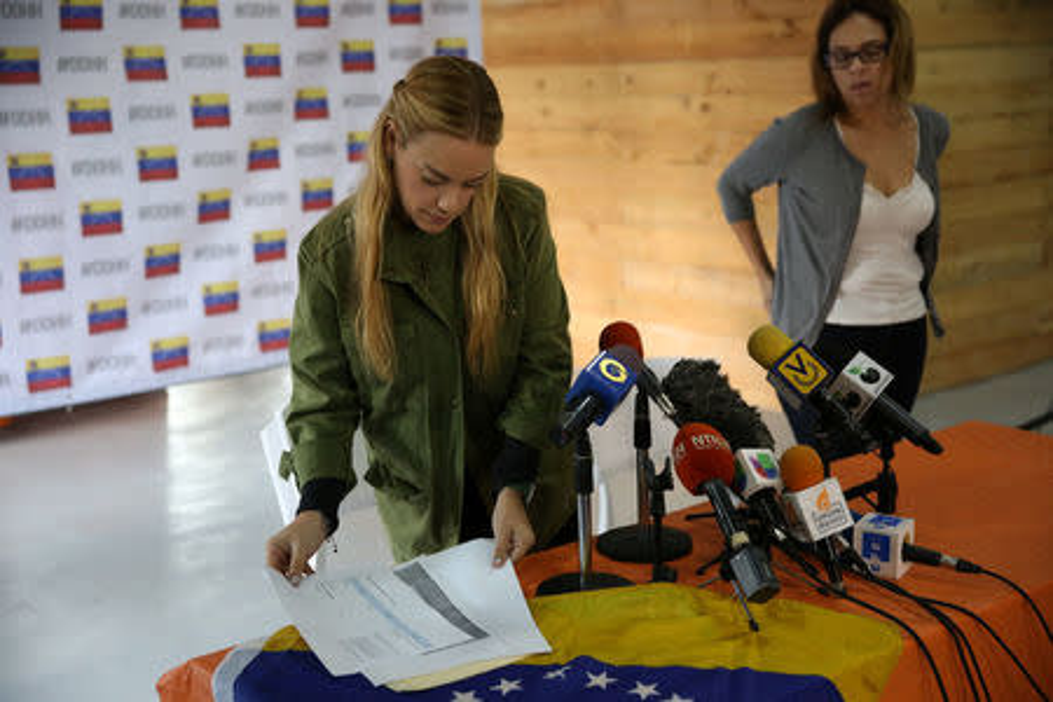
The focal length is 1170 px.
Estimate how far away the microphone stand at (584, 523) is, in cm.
154.7
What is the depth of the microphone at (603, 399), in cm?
137.6
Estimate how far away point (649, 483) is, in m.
1.68
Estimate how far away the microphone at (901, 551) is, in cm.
158.6
